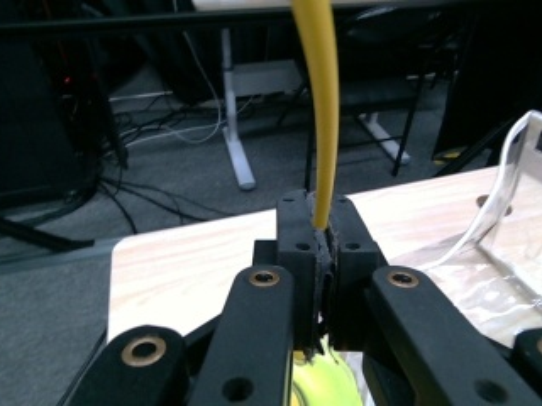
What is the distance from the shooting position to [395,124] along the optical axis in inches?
80.53

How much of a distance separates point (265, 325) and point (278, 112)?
2251 mm

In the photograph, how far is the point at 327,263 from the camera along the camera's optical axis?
0.292ft

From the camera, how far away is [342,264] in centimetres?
8.2

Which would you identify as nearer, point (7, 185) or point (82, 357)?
point (82, 357)

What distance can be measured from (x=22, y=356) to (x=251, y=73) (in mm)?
1407

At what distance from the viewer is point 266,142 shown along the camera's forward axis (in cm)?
196.9

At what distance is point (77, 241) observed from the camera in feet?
4.483

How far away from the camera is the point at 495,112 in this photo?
159.6cm

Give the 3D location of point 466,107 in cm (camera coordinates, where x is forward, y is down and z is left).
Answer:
(170.4, -45.1, -92.3)

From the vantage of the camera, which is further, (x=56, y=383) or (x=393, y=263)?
(x=56, y=383)

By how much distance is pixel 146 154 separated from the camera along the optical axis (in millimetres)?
1896

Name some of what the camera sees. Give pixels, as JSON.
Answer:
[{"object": "smooth yellow strap", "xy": [320, 102]}]

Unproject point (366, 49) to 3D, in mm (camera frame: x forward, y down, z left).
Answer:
(1358, -571, -357)

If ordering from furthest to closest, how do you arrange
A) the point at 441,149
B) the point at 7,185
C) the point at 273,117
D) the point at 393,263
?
the point at 273,117 → the point at 441,149 → the point at 7,185 → the point at 393,263

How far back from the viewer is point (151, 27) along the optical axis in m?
1.039

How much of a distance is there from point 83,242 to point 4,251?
29.3 centimetres

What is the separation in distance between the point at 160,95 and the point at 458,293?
2224 mm
